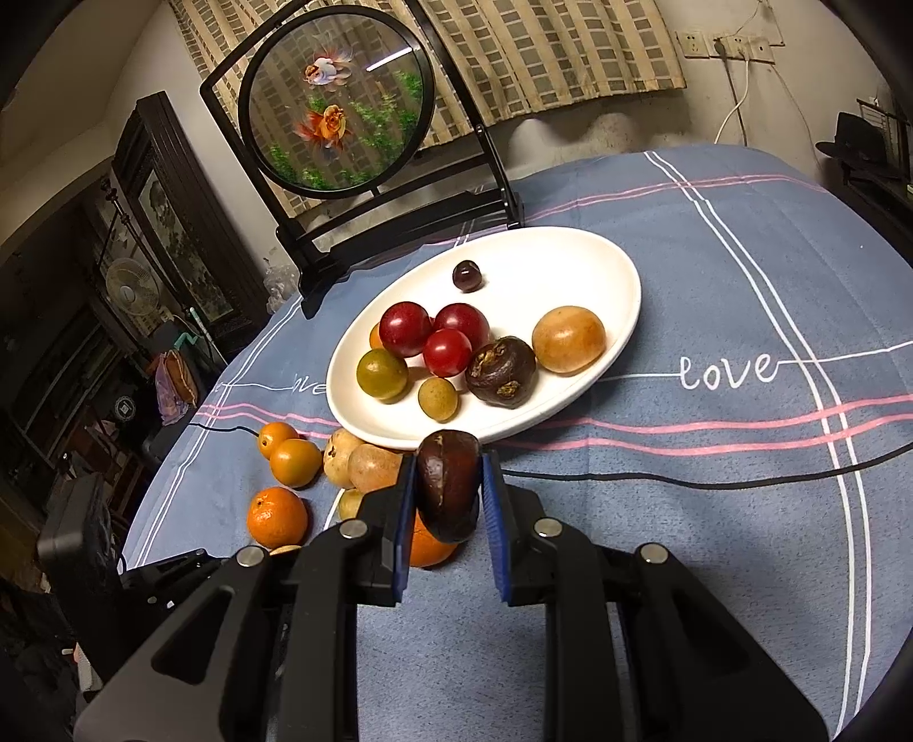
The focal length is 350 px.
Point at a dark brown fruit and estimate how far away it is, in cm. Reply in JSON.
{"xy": [502, 367], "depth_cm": 20.4}
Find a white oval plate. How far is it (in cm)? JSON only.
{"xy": [534, 269], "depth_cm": 30.8}
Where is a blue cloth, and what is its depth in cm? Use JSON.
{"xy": [445, 658], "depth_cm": 12.5}
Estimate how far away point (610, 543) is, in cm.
13.3
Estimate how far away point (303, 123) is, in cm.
37.0
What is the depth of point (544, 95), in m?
0.68
